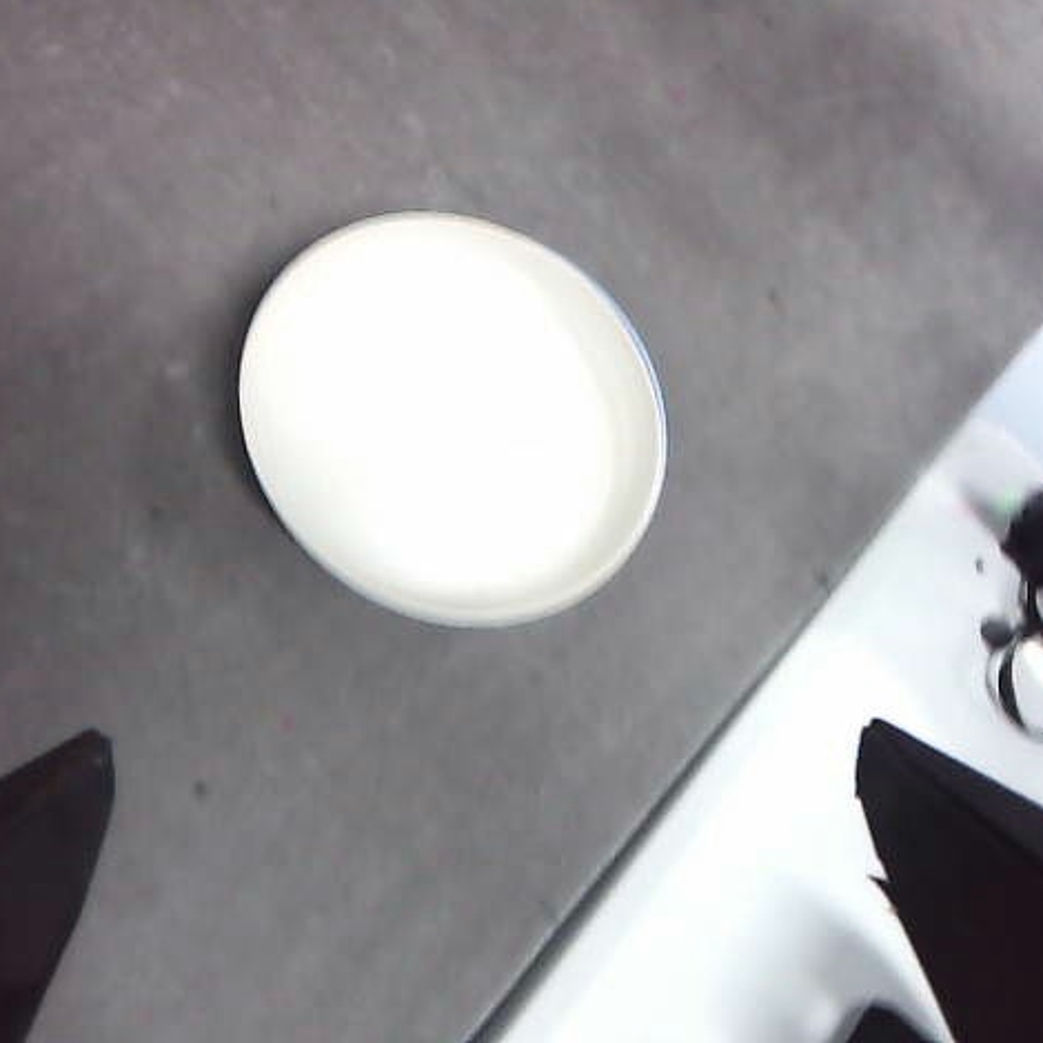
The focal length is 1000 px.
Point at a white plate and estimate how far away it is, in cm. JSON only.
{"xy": [456, 416], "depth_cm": 48.6}
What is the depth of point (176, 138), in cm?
49.7
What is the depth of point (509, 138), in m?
0.549
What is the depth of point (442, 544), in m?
0.467
